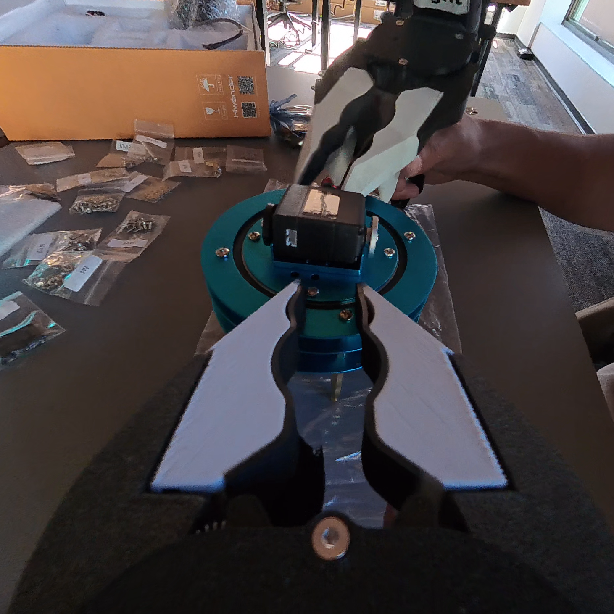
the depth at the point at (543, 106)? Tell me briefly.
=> I'd estimate 2.91 meters.
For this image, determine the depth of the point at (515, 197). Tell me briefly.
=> Roughly 0.36 meters.
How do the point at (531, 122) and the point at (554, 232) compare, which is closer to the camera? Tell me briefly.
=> Closer: the point at (554, 232)
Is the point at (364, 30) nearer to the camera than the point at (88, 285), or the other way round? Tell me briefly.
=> The point at (88, 285) is closer.
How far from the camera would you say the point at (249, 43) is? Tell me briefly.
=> Around 0.48 meters.
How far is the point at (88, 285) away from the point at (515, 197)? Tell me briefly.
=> Roughly 0.42 meters.
